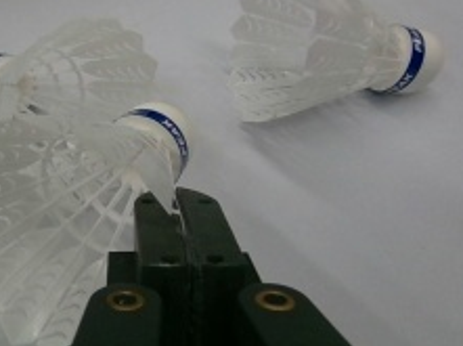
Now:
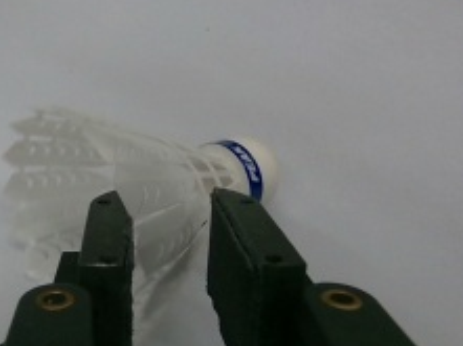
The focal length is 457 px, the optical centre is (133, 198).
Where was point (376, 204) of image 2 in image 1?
out of view
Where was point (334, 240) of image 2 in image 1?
out of view
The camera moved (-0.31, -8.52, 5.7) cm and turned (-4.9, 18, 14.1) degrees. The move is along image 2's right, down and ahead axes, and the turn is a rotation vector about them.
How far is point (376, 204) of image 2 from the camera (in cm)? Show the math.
Same point in image 1: out of view, so can't triangulate
Depth: about 16.0 cm
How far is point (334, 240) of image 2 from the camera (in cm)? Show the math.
Same point in image 1: out of view, so can't triangulate
Depth: about 15.1 cm
